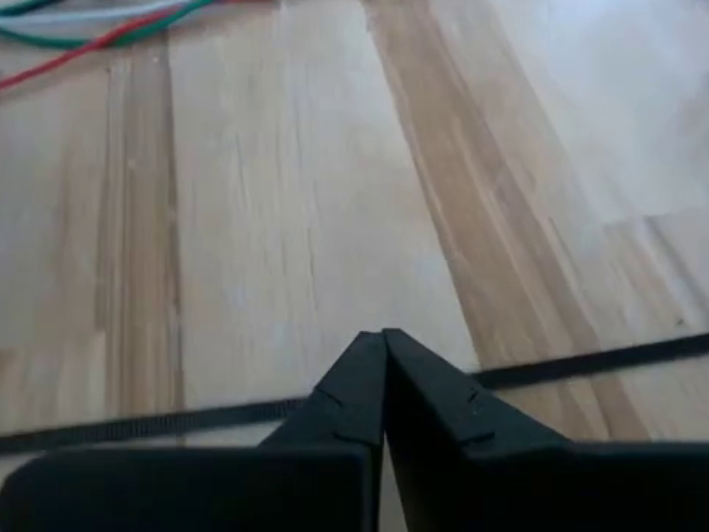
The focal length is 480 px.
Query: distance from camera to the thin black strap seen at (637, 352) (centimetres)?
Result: 11.5 cm
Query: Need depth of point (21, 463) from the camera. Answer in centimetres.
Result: 10.4 cm
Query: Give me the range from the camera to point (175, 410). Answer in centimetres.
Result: 10.9 cm
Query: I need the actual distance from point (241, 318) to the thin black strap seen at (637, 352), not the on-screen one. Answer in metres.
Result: 0.096 m
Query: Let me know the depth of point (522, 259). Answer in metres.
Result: 0.126 m
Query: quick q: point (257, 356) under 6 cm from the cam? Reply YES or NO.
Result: NO
